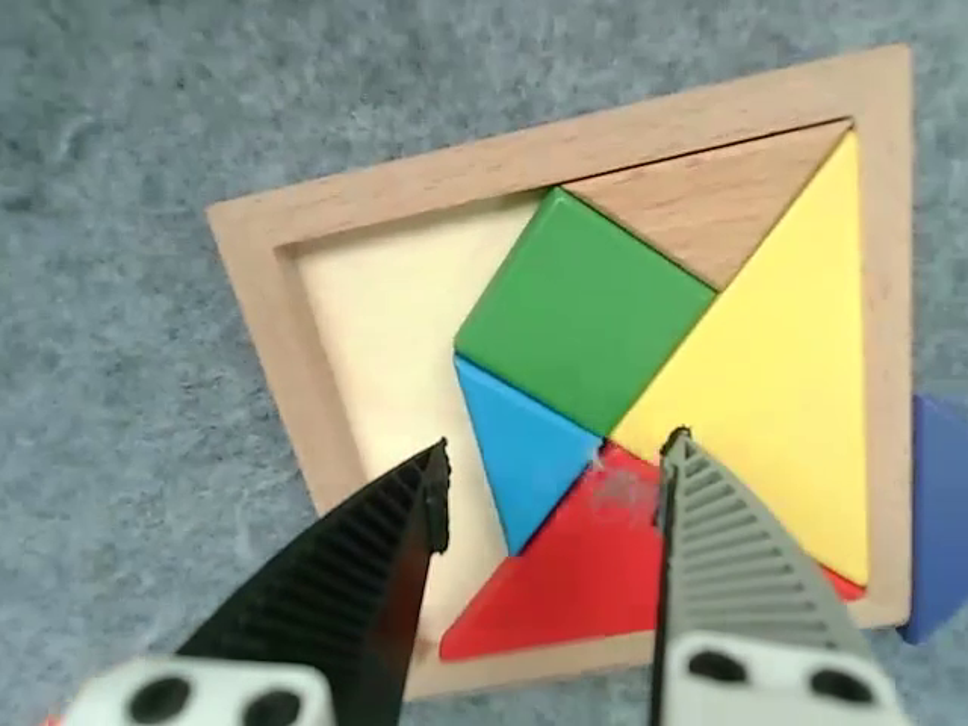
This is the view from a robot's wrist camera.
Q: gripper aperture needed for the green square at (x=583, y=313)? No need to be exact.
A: 4 centimeters.
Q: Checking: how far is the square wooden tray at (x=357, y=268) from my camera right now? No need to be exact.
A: 13 centimeters.
